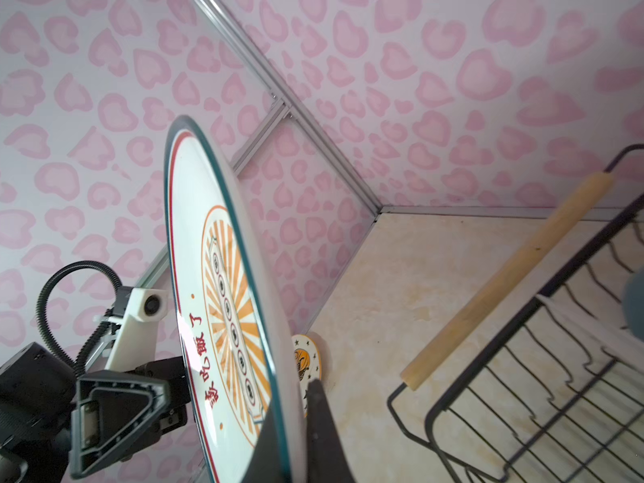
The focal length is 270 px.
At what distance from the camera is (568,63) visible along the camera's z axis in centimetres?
34.8

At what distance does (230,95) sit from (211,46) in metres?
0.10

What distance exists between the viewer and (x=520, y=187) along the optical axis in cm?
51.7

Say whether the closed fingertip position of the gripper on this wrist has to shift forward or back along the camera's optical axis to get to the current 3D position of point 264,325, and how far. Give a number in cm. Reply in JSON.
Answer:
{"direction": "back", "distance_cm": 3.4}

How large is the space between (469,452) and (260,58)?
779 mm

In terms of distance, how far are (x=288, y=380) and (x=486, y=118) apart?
20.36 inches

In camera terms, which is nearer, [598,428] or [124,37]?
[598,428]

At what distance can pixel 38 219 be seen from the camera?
1.557 feet

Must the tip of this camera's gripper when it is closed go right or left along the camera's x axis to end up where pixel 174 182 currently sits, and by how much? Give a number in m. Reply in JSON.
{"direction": "left", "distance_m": 0.083}

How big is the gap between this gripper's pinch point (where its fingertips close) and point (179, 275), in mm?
147

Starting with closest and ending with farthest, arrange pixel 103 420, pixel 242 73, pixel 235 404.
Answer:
1. pixel 235 404
2. pixel 103 420
3. pixel 242 73

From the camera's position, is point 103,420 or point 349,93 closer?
point 103,420

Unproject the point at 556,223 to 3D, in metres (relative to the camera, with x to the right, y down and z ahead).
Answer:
(0.206, -0.015, 0.264)

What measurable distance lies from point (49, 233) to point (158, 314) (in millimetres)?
433

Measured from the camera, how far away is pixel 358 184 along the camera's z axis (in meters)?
0.81

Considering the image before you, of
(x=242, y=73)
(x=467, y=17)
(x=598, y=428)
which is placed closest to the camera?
(x=598, y=428)

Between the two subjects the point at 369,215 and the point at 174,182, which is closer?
the point at 174,182

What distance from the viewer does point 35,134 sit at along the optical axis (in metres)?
0.46

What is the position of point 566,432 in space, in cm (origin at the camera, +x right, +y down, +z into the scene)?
(26.8, 19.8, 32.9)

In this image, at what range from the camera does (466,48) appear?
39.2cm

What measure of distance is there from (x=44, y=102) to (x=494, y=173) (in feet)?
2.77

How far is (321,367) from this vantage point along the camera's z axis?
1.933 ft

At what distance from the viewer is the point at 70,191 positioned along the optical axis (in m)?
0.50

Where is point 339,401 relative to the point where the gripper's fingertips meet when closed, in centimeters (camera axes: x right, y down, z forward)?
(4.2, 24.2, 44.0)

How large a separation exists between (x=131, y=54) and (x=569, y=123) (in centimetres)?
75.9

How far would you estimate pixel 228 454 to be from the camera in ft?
0.51

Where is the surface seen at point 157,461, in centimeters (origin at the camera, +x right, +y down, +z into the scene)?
(-41.1, 51.3, 63.2)
